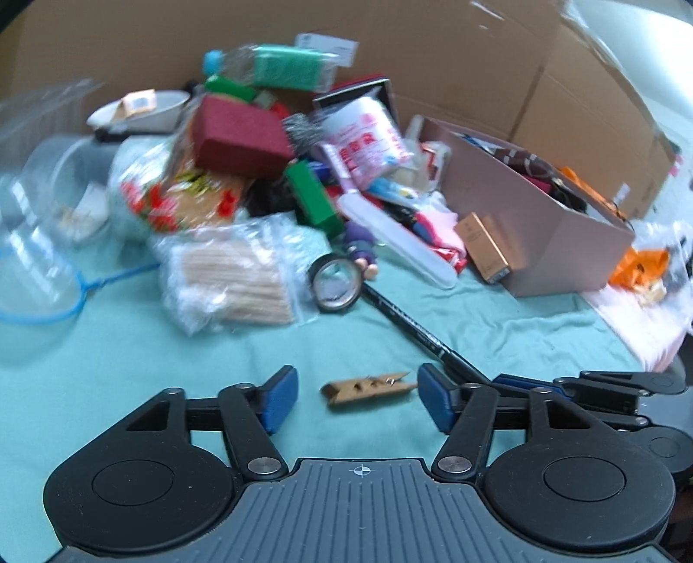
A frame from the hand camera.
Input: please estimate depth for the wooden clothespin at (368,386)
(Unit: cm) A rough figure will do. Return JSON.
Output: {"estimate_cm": 18}
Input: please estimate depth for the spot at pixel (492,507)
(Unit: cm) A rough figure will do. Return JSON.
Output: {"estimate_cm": 5}
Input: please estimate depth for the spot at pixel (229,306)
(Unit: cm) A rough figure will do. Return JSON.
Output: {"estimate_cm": 18}
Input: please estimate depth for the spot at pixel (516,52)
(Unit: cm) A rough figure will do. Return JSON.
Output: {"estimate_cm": 40}
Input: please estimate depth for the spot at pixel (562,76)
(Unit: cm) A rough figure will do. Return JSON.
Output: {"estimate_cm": 45}
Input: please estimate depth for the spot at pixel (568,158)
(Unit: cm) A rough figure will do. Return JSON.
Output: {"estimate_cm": 61}
